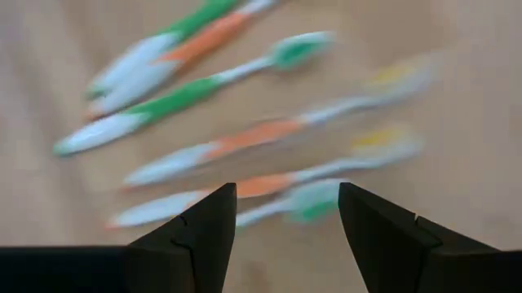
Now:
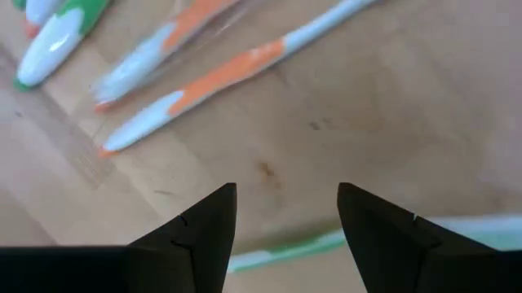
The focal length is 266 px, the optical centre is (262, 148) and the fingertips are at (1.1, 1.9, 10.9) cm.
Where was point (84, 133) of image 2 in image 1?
[97, 203]
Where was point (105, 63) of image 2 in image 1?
[142, 155]
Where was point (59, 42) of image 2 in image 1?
[101, 131]
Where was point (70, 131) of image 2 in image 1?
[87, 197]
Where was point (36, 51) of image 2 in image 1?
[86, 132]
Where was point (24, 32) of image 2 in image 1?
[80, 116]
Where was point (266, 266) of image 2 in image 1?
out of view
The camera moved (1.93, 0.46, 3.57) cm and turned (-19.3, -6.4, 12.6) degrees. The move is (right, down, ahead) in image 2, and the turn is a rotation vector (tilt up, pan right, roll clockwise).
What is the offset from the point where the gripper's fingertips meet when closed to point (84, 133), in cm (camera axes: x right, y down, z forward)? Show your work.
Same point in image 1: (97, 203)
Lens distortion: small
Without the rotation = (97, 203) rotated by (19.3, 6.4, -12.6) degrees = (145, 141)
Parallax in x = 145 - 84 = 61 px
Pixels from centre = 145 - 262 = -117 px
Depth = (focal length * move right - pixels from centre * move ahead) / parallax = (266 * 1.93 - (-117) * 3.57) / 61 = (513.38 - (-417.69)) / 61 = 931.07 / 61 = 15.3 cm
Right of the camera: about -10.4 cm
Down from the camera: about -0.8 cm
From the fingertips = (right, down, depth) - fingertips = (-10.4, -0.8, 15.3) - (1.1, 1.9, 10.9) = (-11.5, -2.7, 4.4) cm
Between the fingers? no
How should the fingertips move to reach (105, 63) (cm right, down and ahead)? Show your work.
Same point in image 1: (142, 155)
Lens distortion: small
Without the rotation = (142, 155) rotated by (19.3, 6.4, -12.6) degrees = (167, 88)
Parallax in x = 167 - 105 = 62 px
Pixels from centre = 167 - 262 = -95 px
Depth = (focal length * move right - pixels from centre * move ahead) / parallax = (266 * 1.93 - (-95) * 3.57) / 62 = (513.38 - (-339.15)) / 62 = 852.53 / 62 = 13.8 cm
Right of the camera = (x - centre x) * depth / focal length = (105 - 262) * 13.8 / 266 = -8.1 cm
Down from the camera = (y - centre y) * depth / focal length = (63 - 148) * 13.8 / 266 = -4.4 cm
From the fingertips = (right, down, depth) - fingertips = (-8.1, -4.4, 13.8) - (1.1, 1.9, 10.9) = (-9.2, -6.3, 2.9) cm
Between the fingers? no
